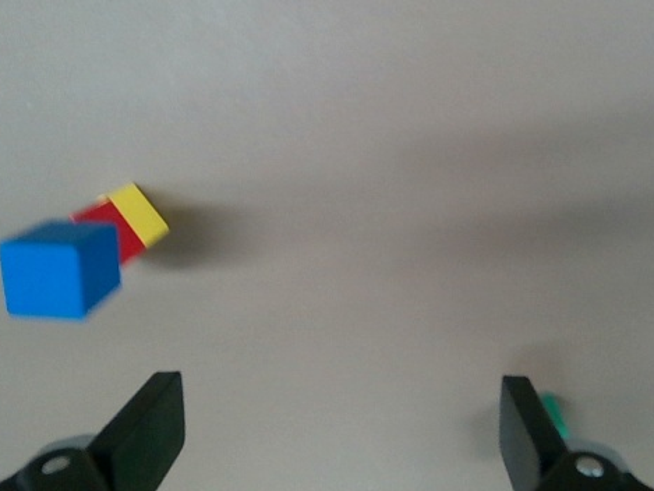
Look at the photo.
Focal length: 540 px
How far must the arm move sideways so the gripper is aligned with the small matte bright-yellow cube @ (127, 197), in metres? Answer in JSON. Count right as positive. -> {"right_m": -0.198}
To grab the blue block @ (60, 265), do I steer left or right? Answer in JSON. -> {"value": "left"}
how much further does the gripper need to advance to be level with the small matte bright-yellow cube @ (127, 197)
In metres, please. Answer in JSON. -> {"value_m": 0.285}
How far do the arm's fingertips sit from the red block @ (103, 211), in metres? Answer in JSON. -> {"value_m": 0.321}
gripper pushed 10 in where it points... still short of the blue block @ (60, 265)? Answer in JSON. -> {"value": false}
